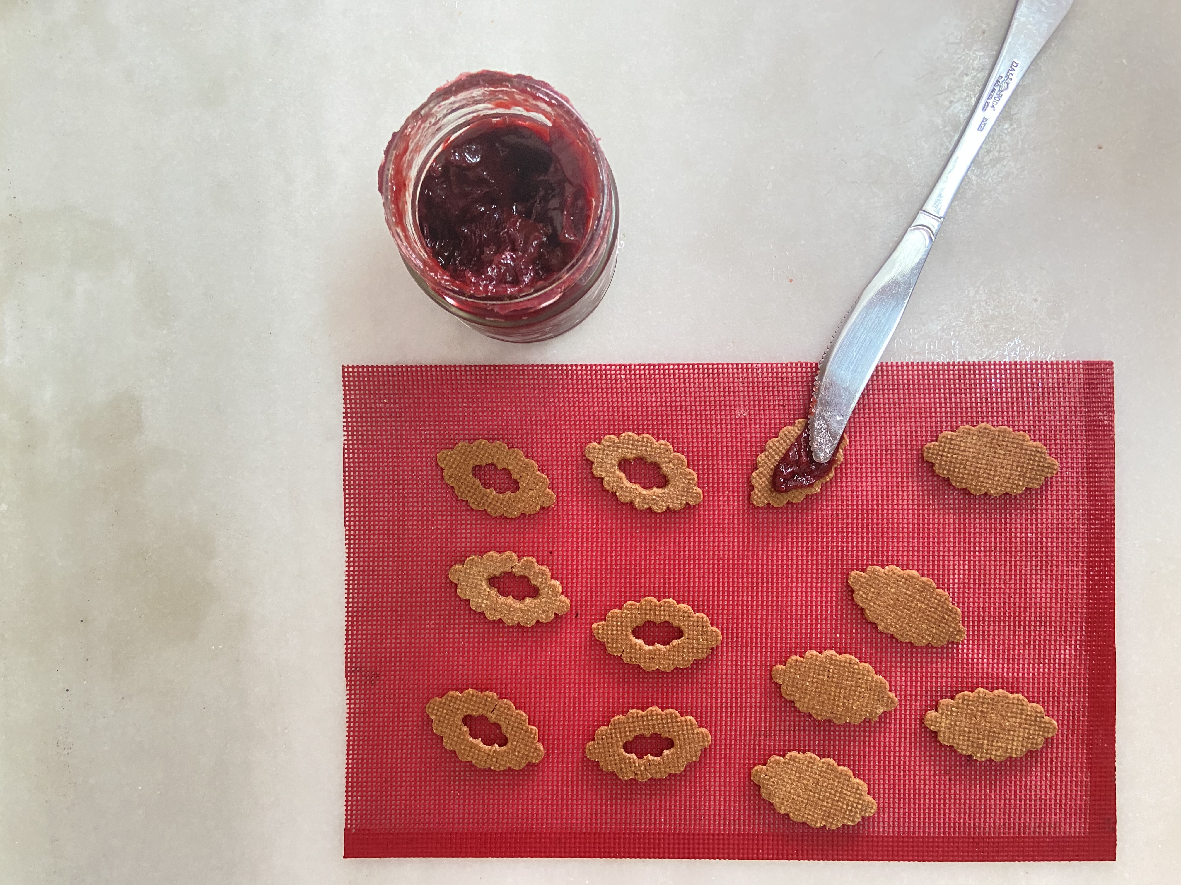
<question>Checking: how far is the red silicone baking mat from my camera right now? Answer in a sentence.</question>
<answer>The camera is 15.9 in from the red silicone baking mat.</answer>
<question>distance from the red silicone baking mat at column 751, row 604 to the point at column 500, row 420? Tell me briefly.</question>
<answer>Estimated: 4.9 in.</answer>
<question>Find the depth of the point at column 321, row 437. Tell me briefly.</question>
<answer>Estimated at 16.1 in.</answer>
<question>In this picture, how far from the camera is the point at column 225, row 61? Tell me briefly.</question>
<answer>About 16.1 in.</answer>
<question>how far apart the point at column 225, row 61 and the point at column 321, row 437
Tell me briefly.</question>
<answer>Looks like 6.2 in.</answer>
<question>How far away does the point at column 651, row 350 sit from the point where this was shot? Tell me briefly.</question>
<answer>15.9 in from the camera.</answer>
